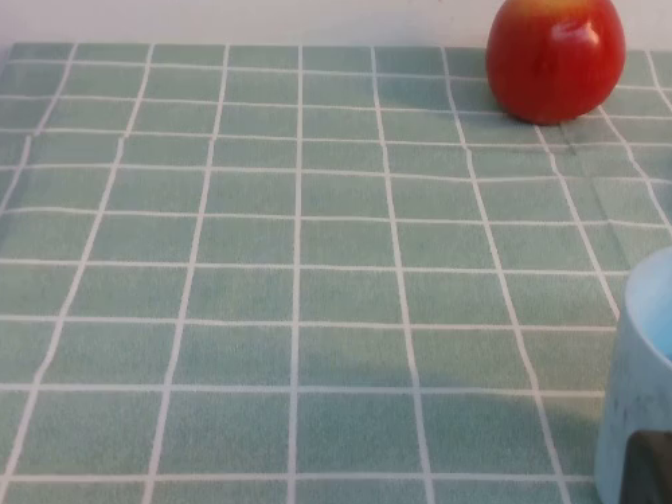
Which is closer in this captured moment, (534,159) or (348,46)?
(534,159)

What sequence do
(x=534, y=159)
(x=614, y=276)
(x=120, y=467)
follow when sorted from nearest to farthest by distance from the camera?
(x=120, y=467) → (x=614, y=276) → (x=534, y=159)

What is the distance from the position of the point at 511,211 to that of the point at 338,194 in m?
0.10

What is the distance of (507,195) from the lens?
46.4cm

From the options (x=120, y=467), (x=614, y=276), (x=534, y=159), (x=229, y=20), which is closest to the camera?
(x=120, y=467)

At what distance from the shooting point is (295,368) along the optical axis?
0.35 meters

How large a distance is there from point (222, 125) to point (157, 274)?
0.487 ft

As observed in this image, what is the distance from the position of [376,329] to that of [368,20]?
0.31 metres

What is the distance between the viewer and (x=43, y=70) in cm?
56.6

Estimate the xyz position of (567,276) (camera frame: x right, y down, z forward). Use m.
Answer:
(0.117, 0.012, 0.406)

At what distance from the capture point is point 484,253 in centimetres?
42.0

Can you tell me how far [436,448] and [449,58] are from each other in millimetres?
358

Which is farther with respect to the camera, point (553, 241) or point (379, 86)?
point (379, 86)

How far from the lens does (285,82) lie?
1.852 ft

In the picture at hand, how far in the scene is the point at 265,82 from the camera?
56.3 cm

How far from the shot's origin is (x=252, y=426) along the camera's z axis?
12.83 inches

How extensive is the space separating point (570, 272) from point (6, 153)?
12.71 inches

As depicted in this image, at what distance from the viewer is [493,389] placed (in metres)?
0.34

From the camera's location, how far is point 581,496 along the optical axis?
0.30 m

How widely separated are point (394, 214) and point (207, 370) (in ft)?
0.48

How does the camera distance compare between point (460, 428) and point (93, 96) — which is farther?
point (93, 96)

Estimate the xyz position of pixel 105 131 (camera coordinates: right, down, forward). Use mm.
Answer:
(-138, -73, 507)

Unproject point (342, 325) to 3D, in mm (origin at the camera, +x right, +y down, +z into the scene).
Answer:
(3, 34, 374)
